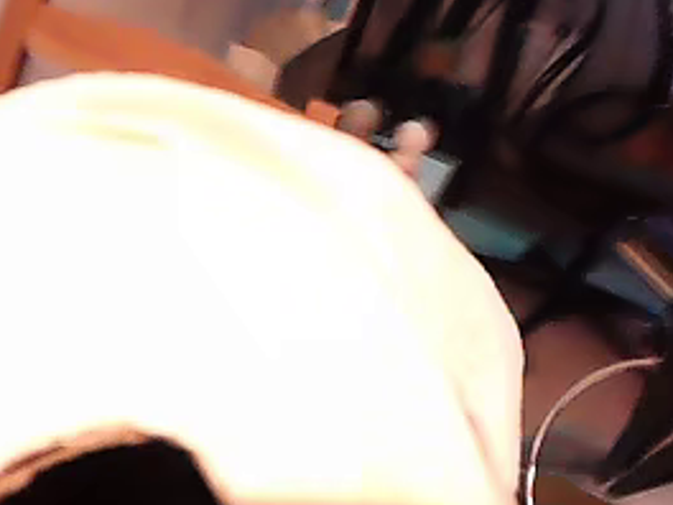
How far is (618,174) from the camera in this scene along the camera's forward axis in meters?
2.402

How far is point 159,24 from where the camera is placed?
5.203 ft

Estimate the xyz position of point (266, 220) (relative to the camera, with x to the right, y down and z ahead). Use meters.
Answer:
(-0.006, -0.003, 0.102)

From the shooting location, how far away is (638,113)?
2.335 metres

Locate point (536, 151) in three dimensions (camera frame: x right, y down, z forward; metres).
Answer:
(0.431, -0.218, 2.490)

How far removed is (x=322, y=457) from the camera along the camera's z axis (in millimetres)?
96

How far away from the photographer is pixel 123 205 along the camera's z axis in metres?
0.103

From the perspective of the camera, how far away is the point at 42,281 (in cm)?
9.9

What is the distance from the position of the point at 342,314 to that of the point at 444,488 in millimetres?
17

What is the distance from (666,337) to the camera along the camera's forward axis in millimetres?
525

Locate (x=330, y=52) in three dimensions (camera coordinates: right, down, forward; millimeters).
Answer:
(-10, -324, 1854)

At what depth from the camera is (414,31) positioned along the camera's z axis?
2.885 m

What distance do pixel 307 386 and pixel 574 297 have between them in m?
2.696

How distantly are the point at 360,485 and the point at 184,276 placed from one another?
0.023m

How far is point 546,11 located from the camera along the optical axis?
296.8 cm
